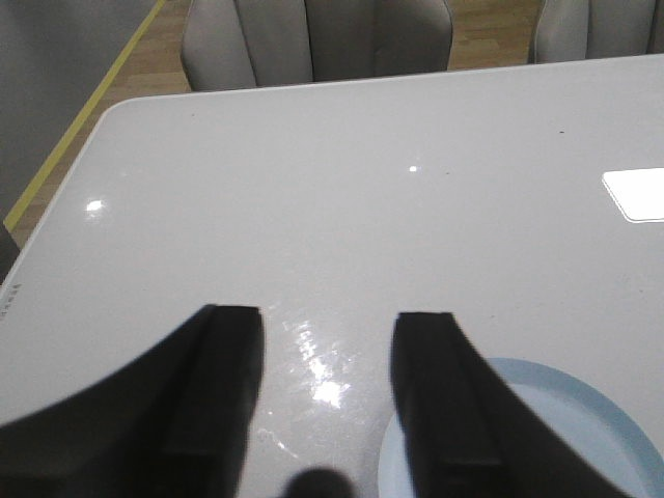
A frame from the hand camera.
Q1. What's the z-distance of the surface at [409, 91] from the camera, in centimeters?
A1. 73.5

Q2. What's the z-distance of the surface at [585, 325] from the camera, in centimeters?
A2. 42.7

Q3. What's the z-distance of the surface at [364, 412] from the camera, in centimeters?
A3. 38.8

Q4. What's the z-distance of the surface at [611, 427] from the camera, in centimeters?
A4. 36.4

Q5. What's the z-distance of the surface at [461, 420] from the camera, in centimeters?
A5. 8.0

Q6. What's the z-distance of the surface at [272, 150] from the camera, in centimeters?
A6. 65.6

